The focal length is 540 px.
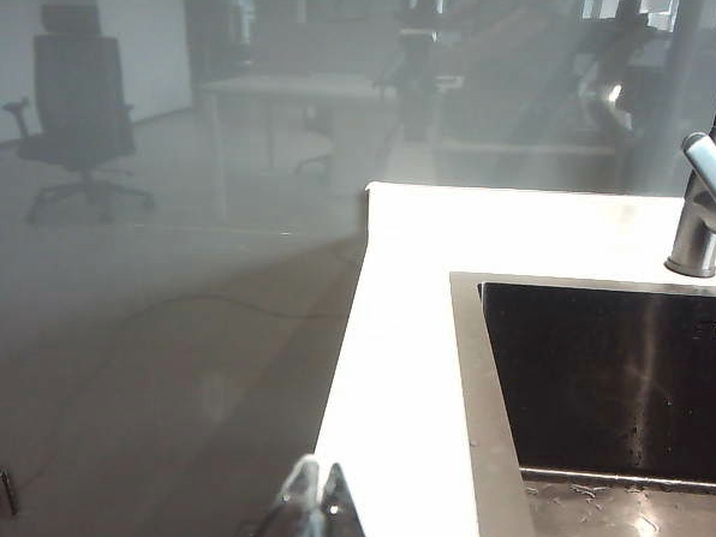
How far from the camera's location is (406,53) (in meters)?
0.584

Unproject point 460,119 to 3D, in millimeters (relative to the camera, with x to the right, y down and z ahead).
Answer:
(115, -166, 604)

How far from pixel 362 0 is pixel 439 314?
34.9 centimetres

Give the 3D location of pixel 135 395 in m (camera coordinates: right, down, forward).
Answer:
(-0.314, 0.180, 0.784)

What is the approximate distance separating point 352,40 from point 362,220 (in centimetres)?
20.0

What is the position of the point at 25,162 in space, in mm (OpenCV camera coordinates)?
(-398, -127, 669)

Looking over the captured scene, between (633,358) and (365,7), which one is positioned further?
(365,7)

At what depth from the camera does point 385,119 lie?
612 millimetres

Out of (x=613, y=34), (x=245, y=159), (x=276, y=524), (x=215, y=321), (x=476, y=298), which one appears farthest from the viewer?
(x=215, y=321)

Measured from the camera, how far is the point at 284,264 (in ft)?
2.250

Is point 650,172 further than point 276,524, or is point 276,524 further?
point 650,172

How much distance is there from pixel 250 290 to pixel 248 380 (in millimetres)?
136

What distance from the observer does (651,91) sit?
57.1cm

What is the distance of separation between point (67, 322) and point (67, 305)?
0.026 metres

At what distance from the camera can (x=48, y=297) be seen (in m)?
0.737

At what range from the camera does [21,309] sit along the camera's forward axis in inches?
29.47

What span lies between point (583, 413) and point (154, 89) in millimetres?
569

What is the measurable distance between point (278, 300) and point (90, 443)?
0.384m

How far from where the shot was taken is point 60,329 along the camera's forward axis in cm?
75.5

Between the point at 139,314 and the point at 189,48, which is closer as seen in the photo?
the point at 189,48

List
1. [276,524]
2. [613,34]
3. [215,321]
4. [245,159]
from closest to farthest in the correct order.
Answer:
[276,524]
[613,34]
[245,159]
[215,321]

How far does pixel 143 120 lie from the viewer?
63.5cm

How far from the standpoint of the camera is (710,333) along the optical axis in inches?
18.98
